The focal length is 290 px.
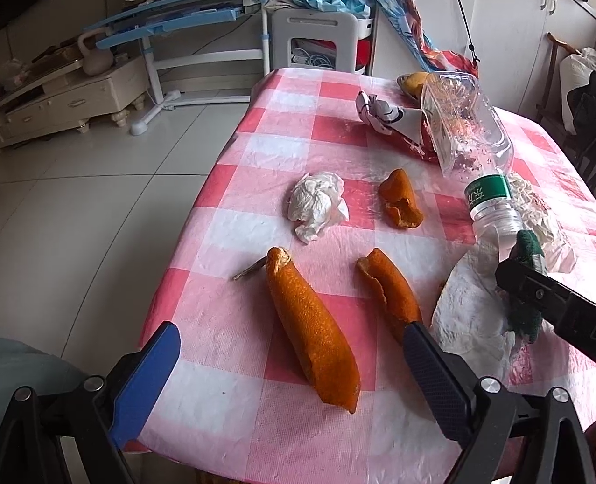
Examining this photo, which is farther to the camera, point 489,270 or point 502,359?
point 489,270

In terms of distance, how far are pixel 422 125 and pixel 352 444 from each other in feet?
0.85

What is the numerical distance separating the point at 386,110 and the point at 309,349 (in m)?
0.23

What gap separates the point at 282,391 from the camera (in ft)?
0.41

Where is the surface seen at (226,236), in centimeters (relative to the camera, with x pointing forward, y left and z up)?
(18.7, 4.7, 0.4)

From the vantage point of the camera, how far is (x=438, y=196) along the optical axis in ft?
0.73

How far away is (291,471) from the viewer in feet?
0.33

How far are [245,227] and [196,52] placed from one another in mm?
1443

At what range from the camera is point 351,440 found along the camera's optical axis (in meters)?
0.11

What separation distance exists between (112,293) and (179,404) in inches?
25.82

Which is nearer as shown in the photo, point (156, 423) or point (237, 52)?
point (156, 423)

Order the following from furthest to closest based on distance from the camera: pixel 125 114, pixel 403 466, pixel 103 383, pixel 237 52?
pixel 125 114 → pixel 237 52 → pixel 403 466 → pixel 103 383

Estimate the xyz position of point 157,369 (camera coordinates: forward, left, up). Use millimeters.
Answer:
(87, 50, -46)

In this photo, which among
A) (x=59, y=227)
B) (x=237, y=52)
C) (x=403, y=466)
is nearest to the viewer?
(x=403, y=466)

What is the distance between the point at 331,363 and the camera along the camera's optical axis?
0.12m

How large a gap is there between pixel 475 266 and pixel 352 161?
141 millimetres

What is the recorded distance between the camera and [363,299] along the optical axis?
0.530 ft

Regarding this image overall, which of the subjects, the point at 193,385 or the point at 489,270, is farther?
the point at 489,270

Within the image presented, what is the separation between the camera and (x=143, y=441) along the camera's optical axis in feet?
0.34

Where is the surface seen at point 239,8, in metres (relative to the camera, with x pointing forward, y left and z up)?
(0.684, 0.180, 0.753)

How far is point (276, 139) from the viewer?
26.3cm

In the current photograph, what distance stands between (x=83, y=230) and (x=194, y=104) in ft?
2.83

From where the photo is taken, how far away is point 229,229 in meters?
0.19
